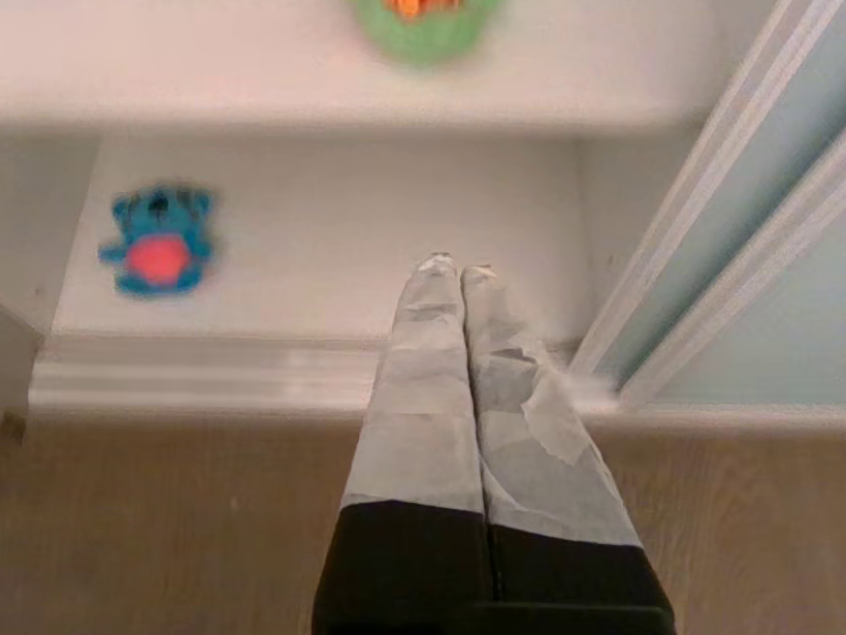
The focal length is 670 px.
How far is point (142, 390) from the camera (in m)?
0.926
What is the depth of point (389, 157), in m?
1.056
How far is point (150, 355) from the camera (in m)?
0.944
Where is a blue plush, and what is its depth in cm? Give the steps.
Position in the image: (160, 211)
Opposite edges: (155, 185), (155, 294)
Apparent size = 294 − 185 = 109 px
Physical size ≈ 16.0 cm
Distance from the camera = focal length × physical size ÷ apparent size = 670 × 16.0 ÷ 109 = 98.3 cm
